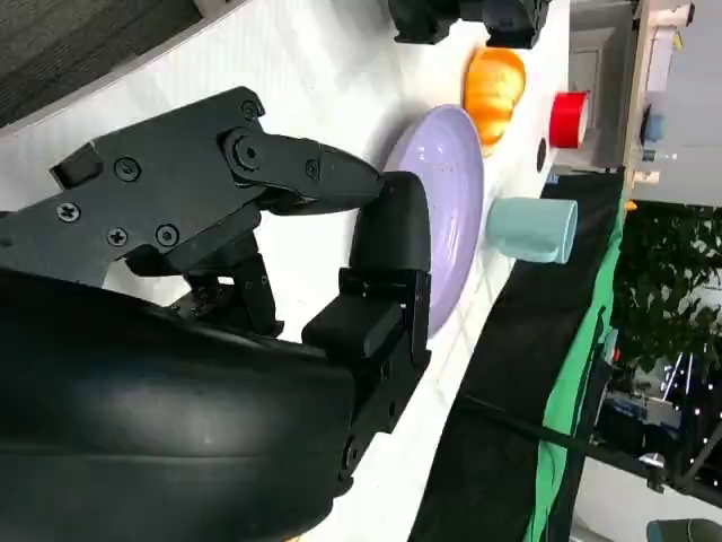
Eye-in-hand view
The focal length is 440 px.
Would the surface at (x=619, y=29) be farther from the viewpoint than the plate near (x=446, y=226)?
Yep.
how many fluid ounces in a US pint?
16 US fluid ounces
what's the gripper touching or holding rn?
Looks like the purple plate's edge.
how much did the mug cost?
Can't tell from a photo.
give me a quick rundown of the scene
The view is turned sideways, with a black gripper reaching over a white tabletop towards a purple plate. An orange bread-like item, a light teal mug and a red cylindrical object are nearby, and part of another black device shows at the top. Black and green fabric, some leafy greenery and a cluttered room are in the background.
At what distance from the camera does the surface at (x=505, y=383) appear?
Roughly 901 millimeters.
